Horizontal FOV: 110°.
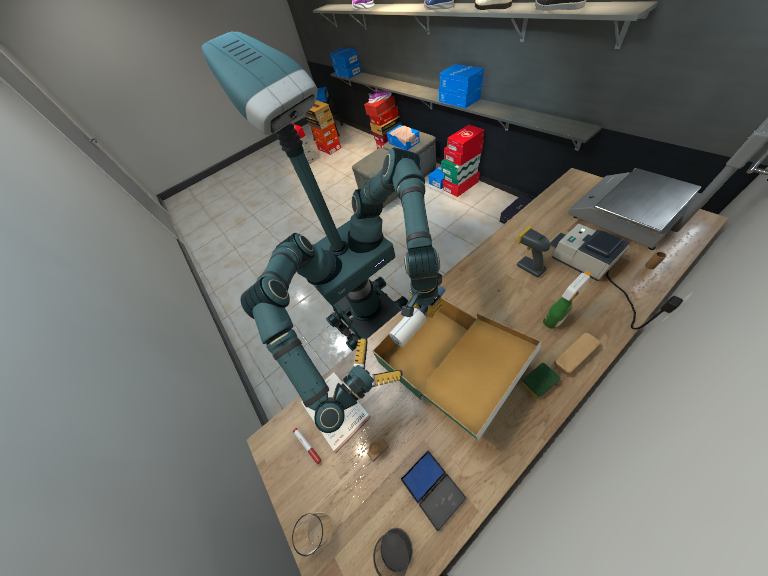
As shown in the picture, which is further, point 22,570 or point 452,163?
point 452,163

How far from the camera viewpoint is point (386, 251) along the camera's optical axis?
120.8cm

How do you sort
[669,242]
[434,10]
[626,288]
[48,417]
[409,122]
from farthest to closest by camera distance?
1. [409,122]
2. [434,10]
3. [669,242]
4. [626,288]
5. [48,417]

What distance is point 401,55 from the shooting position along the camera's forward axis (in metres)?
2.710

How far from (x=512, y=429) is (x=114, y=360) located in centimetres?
142.8

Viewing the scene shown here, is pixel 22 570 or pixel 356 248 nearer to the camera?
pixel 22 570

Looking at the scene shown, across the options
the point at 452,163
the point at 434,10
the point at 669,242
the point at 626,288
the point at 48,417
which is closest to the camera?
the point at 48,417

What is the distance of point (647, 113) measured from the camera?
1.610m

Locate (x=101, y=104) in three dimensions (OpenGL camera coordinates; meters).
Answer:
(-3.224, 2.094, -3.092)

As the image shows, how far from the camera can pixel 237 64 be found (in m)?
0.677

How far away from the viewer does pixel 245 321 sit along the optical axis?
7.801 ft

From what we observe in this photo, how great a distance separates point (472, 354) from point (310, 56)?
4.935 metres

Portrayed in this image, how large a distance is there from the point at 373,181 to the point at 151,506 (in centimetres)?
118.5

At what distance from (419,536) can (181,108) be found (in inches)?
194.00

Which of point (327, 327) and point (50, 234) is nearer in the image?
point (50, 234)

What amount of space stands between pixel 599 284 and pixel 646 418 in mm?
772

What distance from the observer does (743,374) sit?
28.1cm

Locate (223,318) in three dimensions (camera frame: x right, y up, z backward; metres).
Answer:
(-1.448, -0.275, -2.443)

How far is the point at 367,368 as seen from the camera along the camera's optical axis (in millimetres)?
983

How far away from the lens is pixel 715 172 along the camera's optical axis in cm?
154.4

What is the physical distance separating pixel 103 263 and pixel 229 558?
1.508 m

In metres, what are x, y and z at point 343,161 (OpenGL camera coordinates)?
(-0.546, 1.705, -3.651)

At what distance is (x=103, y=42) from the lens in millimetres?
2867
